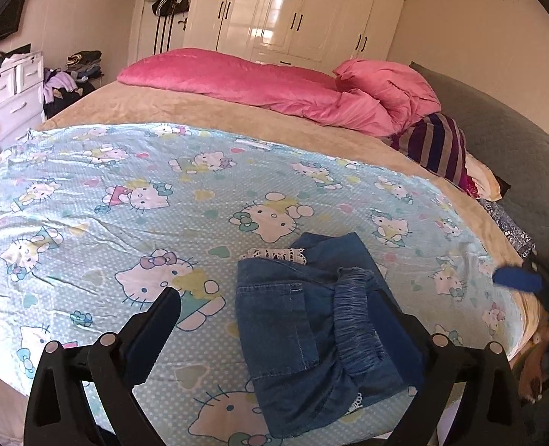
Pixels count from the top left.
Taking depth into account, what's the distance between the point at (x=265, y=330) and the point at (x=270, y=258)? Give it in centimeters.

approx 8.6 centimeters

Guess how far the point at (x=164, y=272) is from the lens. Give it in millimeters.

The depth is 247 millimeters.

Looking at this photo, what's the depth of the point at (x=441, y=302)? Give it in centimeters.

Close to 29.1 centimeters.

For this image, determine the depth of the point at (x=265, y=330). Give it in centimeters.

It's 19.7 centimeters away.

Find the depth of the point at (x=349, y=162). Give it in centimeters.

Approximately 58.5 centimeters.

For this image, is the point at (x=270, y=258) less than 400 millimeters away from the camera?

Yes

